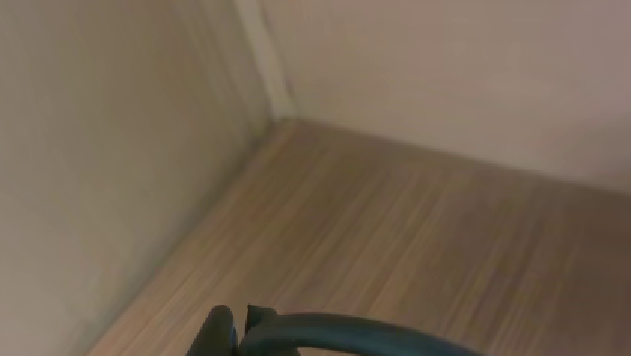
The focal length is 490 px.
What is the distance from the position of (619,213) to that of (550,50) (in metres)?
0.135

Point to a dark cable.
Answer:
(417, 349)

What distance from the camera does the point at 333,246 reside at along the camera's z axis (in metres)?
0.419

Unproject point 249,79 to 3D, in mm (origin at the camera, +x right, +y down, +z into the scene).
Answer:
(-70, -103, 499)

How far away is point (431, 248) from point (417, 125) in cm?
11.6

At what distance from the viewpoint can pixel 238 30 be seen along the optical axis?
1.531ft

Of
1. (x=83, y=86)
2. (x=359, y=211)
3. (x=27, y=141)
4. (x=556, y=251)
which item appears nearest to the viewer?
(x=27, y=141)

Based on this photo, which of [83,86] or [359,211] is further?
[359,211]

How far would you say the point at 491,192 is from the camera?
1.388 ft

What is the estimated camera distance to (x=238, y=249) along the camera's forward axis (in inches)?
17.21

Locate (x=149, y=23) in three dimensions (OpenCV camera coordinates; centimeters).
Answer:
(-13.6, -12.7, 38.1)

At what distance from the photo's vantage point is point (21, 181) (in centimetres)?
32.3

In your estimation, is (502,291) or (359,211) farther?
(359,211)

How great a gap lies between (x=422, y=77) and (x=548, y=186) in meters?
0.130

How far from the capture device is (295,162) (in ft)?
1.634

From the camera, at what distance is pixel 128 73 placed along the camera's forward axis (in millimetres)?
377

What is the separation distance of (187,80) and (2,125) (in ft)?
0.556

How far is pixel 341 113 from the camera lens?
499mm
